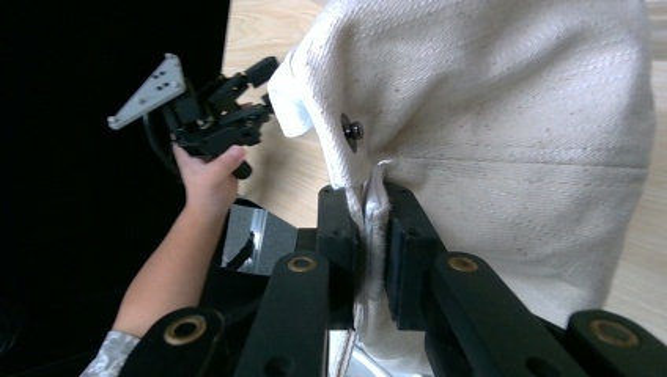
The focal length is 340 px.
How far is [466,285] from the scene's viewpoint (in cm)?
6.5

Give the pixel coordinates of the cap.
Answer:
[510, 118]

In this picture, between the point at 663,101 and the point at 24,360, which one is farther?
the point at 24,360

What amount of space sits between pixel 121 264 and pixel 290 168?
100.1 cm

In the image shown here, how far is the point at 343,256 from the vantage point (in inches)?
3.14

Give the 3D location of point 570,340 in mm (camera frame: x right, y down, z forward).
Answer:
(40, 25, 57)

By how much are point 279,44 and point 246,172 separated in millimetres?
174

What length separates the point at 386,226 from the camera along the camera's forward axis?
0.09 metres

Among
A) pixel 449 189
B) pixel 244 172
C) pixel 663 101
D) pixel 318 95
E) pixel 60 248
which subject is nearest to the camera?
pixel 318 95

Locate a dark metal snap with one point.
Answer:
(351, 128)

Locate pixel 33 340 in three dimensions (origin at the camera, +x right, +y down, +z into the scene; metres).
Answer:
(-0.949, 0.480, 1.081)

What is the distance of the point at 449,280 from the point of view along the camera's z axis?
66 millimetres

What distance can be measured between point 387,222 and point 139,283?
456 millimetres

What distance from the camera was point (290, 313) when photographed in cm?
5.9

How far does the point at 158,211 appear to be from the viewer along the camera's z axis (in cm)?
113.5

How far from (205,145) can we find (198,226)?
0.12 meters

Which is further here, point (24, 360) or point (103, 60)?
point (24, 360)

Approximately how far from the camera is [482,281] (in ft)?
0.21

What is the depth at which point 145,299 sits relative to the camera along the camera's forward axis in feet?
1.42
